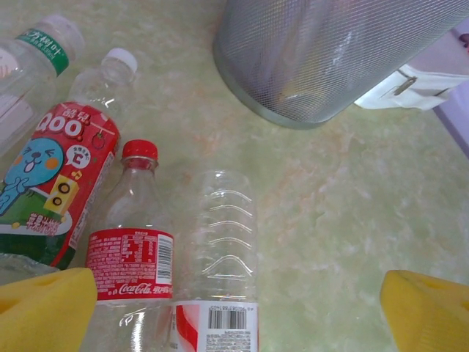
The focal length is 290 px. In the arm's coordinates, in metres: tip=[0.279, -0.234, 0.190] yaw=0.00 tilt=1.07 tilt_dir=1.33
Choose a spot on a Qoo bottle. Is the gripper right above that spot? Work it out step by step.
Qoo bottle: pixel (59, 175)
Going straight down, the gripper lands at: (166, 299)
Offset right in the picture ≈ -0.084 m
Offset up in the picture ≈ 0.071 m
Picture right, in the arm's axes = (cos(yaw), sin(yaw)) = (cos(0.00), sin(0.00)) = (1.000, 0.000)
Picture up, in the arm's axes = (-sin(yaw), cos(yaw)) = (0.000, 1.000)
Move = offset right * picture right + offset up * picture up = -0.084 * (1.000, 0.000) + 0.071 * (0.000, 1.000) = (-0.084, 0.071) m
Target = tip + move = (0.279, -0.234) + (-0.084, 0.071) = (0.195, -0.163) m
Distance to move = sqrt((-0.084)^2 + 0.071^2) = 0.110 m
Lined up (within 0.02 m)? 0.110 >= 0.02, so no
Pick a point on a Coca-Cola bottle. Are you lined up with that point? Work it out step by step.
Coca-Cola bottle: pixel (131, 242)
Going straight down, the gripper lands at: (166, 299)
Offset right in the picture ≈ -0.029 m
Offset up in the picture ≈ 0.033 m
Picture right, in the arm's axes = (cos(yaw), sin(yaw)) = (cos(0.00), sin(0.00)) = (1.000, 0.000)
Picture up, in the arm's axes = (-sin(yaw), cos(yaw)) = (0.000, 1.000)
Move = offset right * picture right + offset up * picture up = -0.029 * (1.000, 0.000) + 0.033 * (0.000, 1.000) = (-0.029, 0.033) m
Target = tip + move = (0.279, -0.234) + (-0.029, 0.033) = (0.250, -0.201) m
Distance to move = sqrt((-0.029)^2 + 0.033^2) = 0.044 m
Lined up (within 0.02 m)? 0.044 >= 0.02, so no
